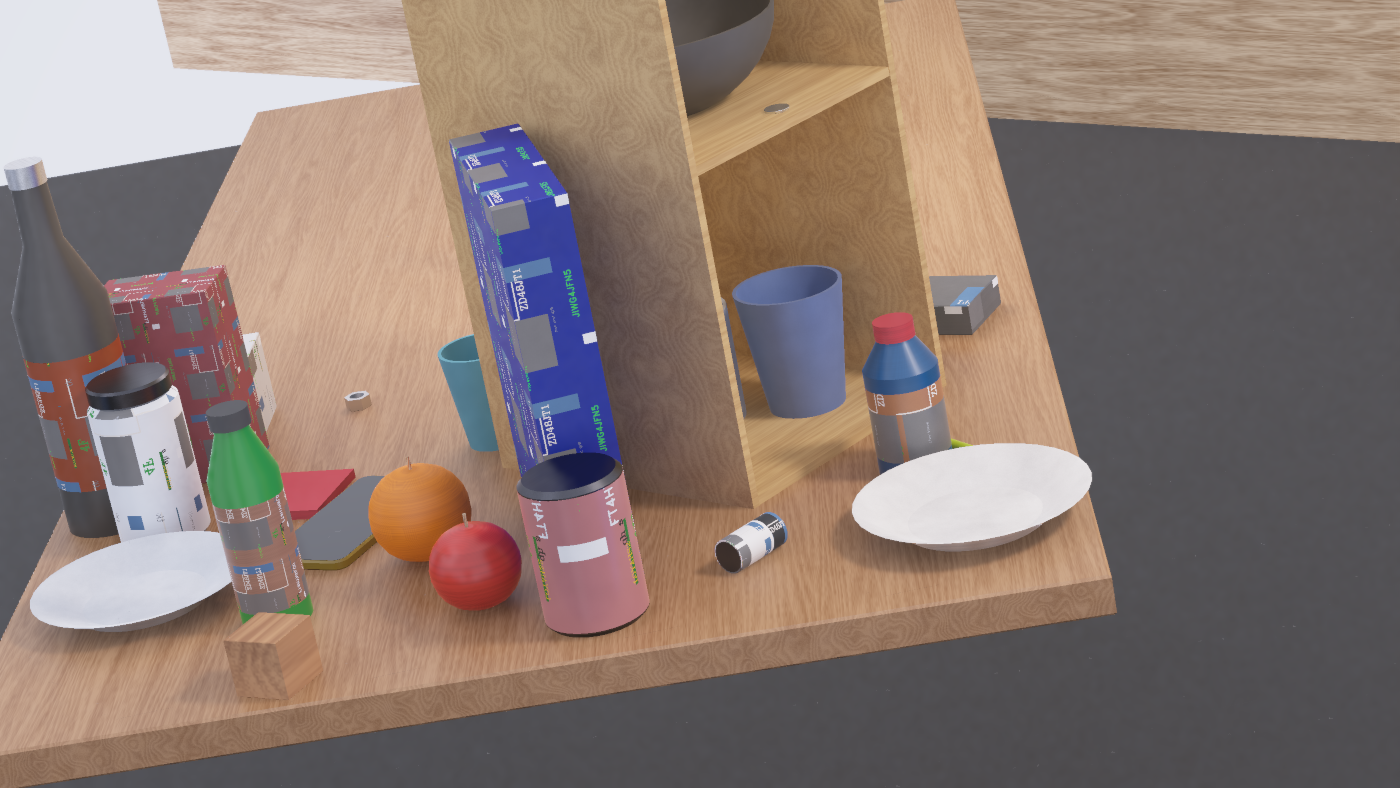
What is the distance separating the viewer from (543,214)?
2.213 metres

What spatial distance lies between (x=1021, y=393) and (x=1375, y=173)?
10.645 feet

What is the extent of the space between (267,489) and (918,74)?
1278mm

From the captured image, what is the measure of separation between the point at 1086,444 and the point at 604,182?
2447 mm

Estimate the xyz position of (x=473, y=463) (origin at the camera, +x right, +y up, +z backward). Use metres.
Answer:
(-0.180, -0.055, -2.585)

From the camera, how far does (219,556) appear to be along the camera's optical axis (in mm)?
2464

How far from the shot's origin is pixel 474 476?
2.559 metres

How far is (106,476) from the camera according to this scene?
251.4 cm

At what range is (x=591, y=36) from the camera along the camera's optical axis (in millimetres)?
2317

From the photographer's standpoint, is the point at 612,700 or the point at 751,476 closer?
the point at 751,476

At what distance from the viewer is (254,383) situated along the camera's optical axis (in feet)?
8.927

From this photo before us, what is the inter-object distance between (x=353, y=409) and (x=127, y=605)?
0.375 meters

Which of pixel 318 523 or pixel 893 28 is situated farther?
pixel 893 28

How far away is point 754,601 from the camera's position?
7.364ft

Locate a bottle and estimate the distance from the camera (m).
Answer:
(904,394), 2.366 m

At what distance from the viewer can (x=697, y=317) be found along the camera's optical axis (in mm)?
2357

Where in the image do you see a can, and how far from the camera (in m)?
(583, 544), 2.209 m

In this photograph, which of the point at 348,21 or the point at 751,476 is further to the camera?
the point at 348,21

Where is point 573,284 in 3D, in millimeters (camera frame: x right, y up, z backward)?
(-87, 75, -2234)
